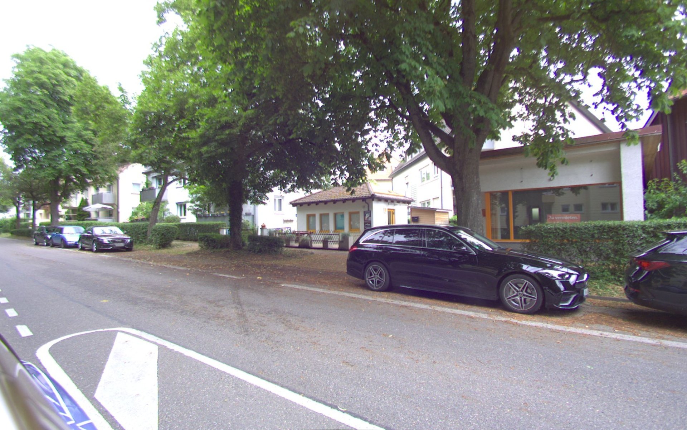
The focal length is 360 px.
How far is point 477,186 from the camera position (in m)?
9.29

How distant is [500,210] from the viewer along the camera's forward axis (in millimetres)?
15444

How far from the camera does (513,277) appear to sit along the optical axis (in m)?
5.91

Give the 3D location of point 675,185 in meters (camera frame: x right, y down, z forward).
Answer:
(12.29, -1.00, 13.03)

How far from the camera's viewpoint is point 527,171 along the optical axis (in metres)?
13.2

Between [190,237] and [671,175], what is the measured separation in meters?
27.0

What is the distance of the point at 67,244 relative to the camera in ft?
73.4

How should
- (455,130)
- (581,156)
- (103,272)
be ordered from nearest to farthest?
(455,130), (103,272), (581,156)

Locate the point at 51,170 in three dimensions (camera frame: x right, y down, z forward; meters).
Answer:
(-24.16, -3.57, 30.07)

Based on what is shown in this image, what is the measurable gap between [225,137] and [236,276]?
4129 mm

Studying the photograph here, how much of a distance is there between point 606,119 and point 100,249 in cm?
2158

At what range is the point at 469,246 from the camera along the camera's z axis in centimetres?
664

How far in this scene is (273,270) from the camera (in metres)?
11.5

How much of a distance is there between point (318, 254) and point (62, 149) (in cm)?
2760

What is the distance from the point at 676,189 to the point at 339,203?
14916mm

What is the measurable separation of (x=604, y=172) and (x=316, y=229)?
15.2 meters

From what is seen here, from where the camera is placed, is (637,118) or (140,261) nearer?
(637,118)

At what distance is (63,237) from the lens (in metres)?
22.5

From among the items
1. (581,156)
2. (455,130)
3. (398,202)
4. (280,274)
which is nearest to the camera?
(455,130)

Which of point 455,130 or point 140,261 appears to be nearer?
point 455,130

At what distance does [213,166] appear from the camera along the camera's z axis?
12.8 m

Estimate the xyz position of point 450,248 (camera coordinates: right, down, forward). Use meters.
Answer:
(2.52, 0.75, 8.01)

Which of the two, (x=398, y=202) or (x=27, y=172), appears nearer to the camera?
(x=398, y=202)
